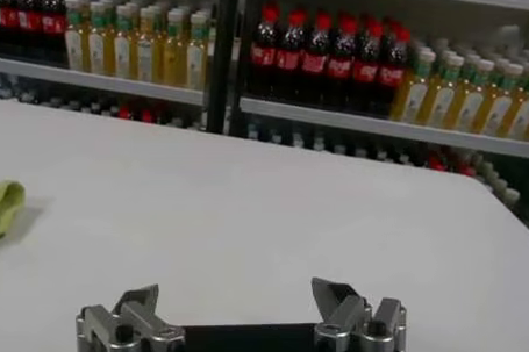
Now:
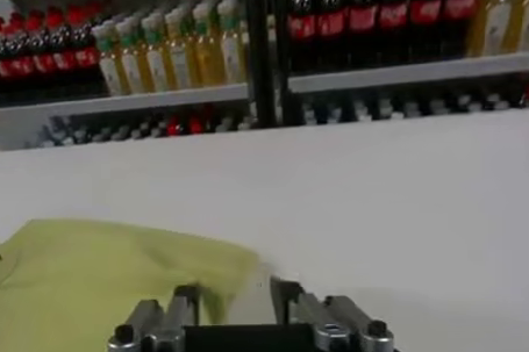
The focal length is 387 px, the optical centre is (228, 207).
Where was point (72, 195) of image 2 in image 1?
[22, 149]
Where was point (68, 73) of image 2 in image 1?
[29, 34]
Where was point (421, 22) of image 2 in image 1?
[359, 80]
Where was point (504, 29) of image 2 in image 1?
[419, 105]
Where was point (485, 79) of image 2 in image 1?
[400, 141]
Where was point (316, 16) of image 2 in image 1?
[276, 50]
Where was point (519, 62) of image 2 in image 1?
[426, 133]
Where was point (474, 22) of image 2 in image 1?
[399, 92]
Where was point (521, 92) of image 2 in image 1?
[424, 159]
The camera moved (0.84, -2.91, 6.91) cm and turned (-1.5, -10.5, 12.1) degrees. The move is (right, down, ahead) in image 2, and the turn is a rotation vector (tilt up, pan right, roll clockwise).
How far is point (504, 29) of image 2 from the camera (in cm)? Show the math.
In image 1: (419, 105)
Lens distortion: small
Without the rotation = (419, 105) rotated by (1.5, 10.5, -12.1) degrees = (487, 31)
Parallax in x = 487 - 504 = -17 px
Pixels from centre = 487 - 228 = 259 px
Depth = (focal length * move right - pixels from centre * move ahead) / parallax = (387 * 0.84 - 259 * 6.91) / (-17) = (325.08 - 1789.69) / (-17) = -1464.61 / (-17) = 86.2 cm
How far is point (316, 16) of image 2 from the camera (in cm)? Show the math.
In image 1: (276, 50)
Lens distortion: small
Without the rotation = (276, 50) rotated by (1.5, 10.5, -12.1) degrees = (314, 18)
Parallax in x = 314 - 316 = -2 px, too small to triangulate
Estimated depth ≈ 93.8 cm
